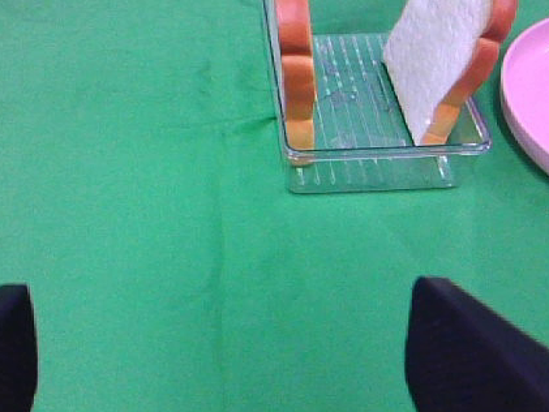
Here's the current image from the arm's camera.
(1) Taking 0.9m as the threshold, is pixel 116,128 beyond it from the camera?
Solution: no
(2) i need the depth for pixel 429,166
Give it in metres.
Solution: 0.452m
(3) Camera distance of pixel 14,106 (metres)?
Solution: 0.484m
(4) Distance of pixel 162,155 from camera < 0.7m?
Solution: yes
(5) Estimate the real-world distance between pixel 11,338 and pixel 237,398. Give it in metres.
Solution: 0.274m
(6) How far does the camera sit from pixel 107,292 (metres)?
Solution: 0.397m
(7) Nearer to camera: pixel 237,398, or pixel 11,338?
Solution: pixel 11,338
